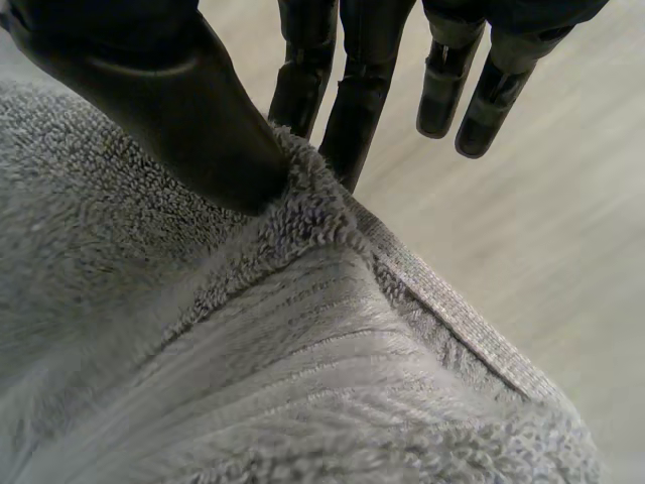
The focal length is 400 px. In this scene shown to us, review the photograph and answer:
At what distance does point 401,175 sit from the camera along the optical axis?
585 millimetres

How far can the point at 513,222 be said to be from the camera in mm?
525

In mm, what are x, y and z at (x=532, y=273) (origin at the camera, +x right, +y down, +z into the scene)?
(275, 45, 508)

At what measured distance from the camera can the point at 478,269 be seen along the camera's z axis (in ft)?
1.74

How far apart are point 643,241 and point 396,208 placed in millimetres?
300

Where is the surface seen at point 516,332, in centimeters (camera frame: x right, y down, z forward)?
(25.1, 11.9, 50.2)

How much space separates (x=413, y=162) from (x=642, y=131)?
279mm

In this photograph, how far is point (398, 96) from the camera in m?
0.60

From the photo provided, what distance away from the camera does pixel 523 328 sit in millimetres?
501

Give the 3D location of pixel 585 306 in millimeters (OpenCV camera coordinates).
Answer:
(327, 83, 483)

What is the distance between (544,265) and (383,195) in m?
0.23

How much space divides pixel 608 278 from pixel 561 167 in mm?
149

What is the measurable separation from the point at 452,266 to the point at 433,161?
15.4 cm

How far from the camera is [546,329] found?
49.3cm

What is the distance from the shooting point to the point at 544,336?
49.2cm

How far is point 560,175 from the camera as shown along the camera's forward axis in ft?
1.68

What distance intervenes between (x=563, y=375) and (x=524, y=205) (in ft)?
0.71

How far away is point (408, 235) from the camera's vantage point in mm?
569
